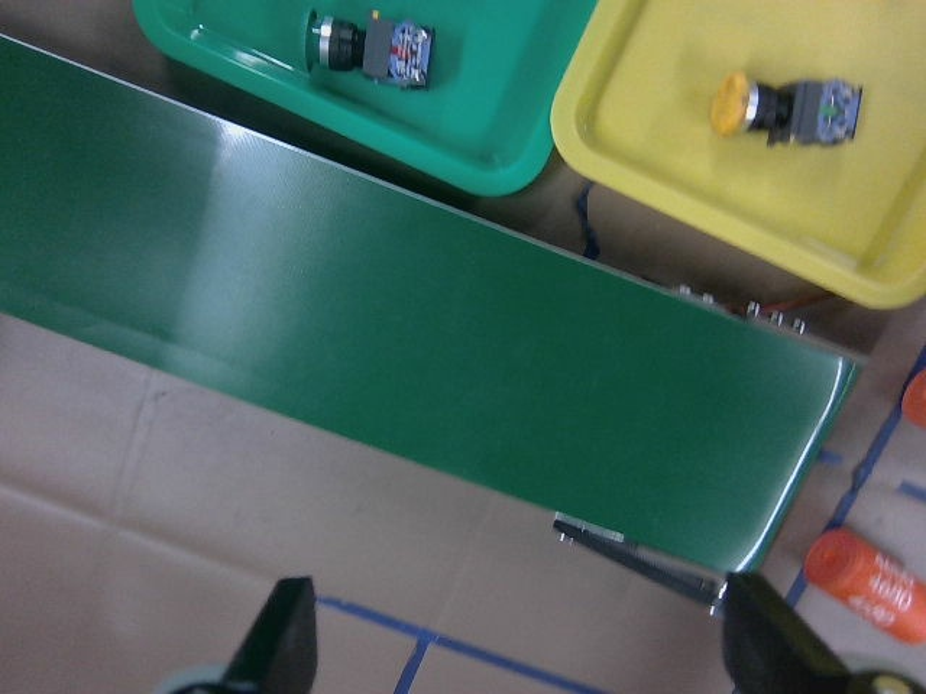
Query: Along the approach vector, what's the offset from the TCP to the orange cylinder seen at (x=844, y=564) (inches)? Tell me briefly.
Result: 11.4 inches along the approach axis.
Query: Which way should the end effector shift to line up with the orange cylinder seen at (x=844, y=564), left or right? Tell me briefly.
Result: That's right.
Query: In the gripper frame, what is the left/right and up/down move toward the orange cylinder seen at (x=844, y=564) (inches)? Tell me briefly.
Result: The gripper should go 9.7 inches right and 4.7 inches down.
